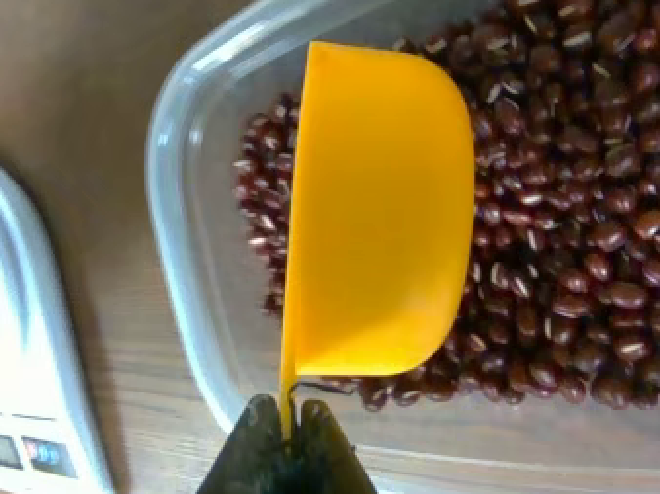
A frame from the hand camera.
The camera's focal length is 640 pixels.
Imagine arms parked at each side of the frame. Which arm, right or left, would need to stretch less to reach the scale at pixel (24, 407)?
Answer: Left
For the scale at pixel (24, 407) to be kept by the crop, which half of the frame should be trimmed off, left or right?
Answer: Right
